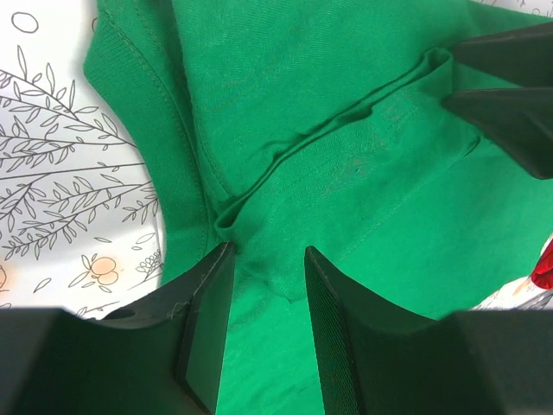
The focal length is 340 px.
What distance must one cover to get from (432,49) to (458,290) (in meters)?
0.343

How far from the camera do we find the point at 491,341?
3.1 centimetres

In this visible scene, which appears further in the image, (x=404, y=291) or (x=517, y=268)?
(x=517, y=268)

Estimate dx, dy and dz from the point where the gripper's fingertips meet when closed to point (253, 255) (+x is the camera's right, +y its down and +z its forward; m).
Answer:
(-0.006, 0.004, 0.016)

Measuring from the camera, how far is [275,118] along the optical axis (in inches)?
5.82

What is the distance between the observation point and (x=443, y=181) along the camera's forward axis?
10.77 inches

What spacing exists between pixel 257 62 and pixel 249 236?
76mm

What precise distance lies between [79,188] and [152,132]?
3.6 cm

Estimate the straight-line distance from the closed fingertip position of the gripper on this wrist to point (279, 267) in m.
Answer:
0.027

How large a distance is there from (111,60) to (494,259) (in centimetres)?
49.8

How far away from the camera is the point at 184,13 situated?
10.0 centimetres

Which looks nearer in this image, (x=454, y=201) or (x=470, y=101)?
(x=470, y=101)

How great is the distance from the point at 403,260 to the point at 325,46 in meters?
0.219

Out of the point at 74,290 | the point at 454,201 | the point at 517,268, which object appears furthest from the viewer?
the point at 517,268

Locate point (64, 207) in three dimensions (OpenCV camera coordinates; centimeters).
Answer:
(-8.1, -0.1, 13.3)

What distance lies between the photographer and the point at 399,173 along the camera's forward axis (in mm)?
207

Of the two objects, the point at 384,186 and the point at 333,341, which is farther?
the point at 384,186

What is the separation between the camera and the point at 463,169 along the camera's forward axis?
28.1 centimetres

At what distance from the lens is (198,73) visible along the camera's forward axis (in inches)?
4.38

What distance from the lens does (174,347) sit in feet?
0.204

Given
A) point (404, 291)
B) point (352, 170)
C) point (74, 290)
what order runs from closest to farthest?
point (74, 290) < point (352, 170) < point (404, 291)

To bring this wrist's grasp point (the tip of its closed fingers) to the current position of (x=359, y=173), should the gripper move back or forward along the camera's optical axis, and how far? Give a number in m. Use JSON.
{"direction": "forward", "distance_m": 0.043}

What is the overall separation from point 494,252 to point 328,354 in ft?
1.450

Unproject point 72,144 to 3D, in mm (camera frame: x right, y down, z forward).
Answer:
(-73, -24, 124)

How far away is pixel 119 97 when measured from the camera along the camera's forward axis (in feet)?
0.384

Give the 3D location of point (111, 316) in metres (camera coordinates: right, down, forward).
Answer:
(-0.033, 0.022, 0.071)

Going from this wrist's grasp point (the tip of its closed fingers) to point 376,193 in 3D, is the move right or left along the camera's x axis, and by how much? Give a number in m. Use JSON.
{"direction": "right", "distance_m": 0.065}
